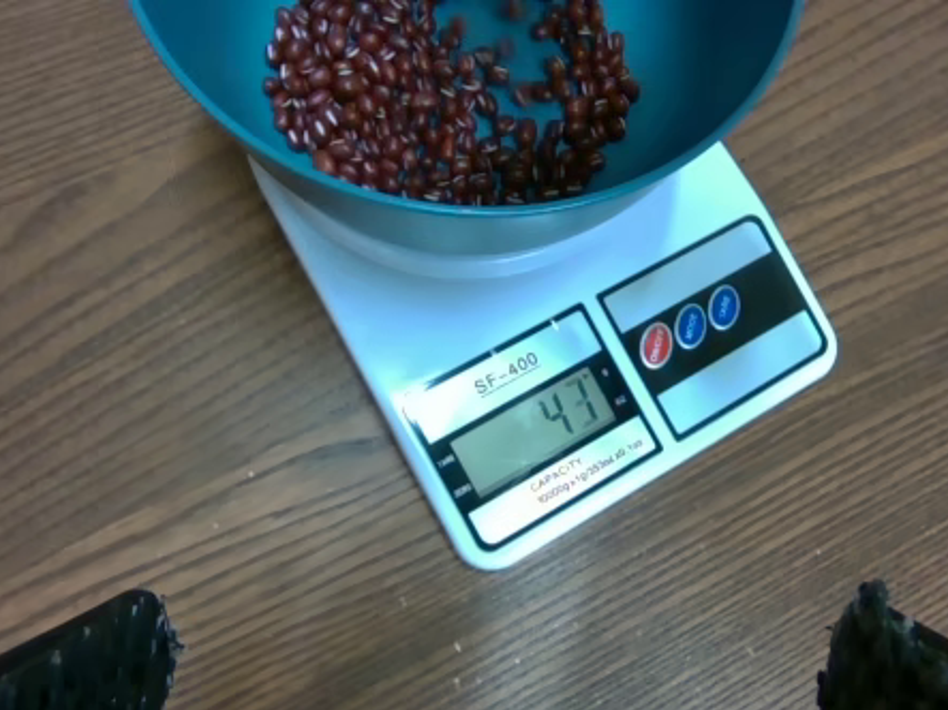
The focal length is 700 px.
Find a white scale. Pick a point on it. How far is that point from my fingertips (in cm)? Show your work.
Where the fingertips would meet: pixel (504, 632), depth ~ 9.5 cm
White scale: pixel (563, 373), depth ~ 22.7 cm
Ahead = object depth - fingertip depth = 22.7 - 9.5 = 13.2 cm
Right of the fingertips ~ 1.8 cm
Down from the fingertips ~ -3.8 cm
Total distance = sqrt(ahead**2 + right**2 + down**2) = sqrt(13.2**2 + 1.8**2 + (-3.8)**2) = 13.9 cm
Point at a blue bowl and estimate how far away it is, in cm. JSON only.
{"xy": [707, 45], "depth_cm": 20.3}
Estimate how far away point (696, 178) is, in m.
0.25
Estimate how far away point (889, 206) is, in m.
0.28
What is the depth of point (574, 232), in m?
0.18
